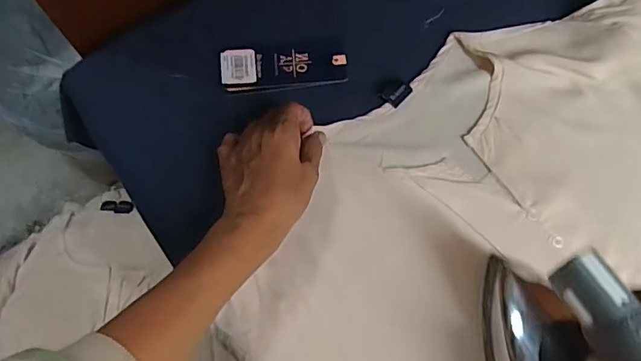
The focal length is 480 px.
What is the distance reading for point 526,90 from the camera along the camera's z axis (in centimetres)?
45.8

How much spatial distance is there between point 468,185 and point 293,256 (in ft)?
0.547

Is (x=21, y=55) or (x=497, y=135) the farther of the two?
(x=21, y=55)

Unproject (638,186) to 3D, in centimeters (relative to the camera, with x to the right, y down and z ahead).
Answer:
(28.5, 0.6, 43.4)

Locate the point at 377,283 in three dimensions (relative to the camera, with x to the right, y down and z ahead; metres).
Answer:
(0.048, 0.086, 0.403)

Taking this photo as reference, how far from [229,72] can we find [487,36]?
255 millimetres

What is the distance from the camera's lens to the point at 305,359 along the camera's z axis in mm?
377

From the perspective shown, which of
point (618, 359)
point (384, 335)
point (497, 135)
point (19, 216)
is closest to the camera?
point (618, 359)

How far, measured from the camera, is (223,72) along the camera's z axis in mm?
456

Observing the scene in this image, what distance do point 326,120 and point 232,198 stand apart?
12.1 centimetres

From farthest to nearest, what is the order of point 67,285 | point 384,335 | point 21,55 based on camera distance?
1. point 21,55
2. point 67,285
3. point 384,335

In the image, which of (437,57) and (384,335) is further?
(437,57)

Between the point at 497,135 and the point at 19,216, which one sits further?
the point at 19,216

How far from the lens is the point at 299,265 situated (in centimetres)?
40.3

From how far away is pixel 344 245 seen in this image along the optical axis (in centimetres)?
41.2

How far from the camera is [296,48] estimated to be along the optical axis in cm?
46.7

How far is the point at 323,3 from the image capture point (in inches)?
18.88

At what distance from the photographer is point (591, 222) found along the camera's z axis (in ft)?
1.381

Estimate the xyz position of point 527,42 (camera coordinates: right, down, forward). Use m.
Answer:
(0.199, -0.132, 0.464)

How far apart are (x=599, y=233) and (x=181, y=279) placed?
348 millimetres

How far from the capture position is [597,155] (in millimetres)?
444

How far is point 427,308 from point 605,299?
150mm

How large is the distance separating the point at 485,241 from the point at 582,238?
85 millimetres
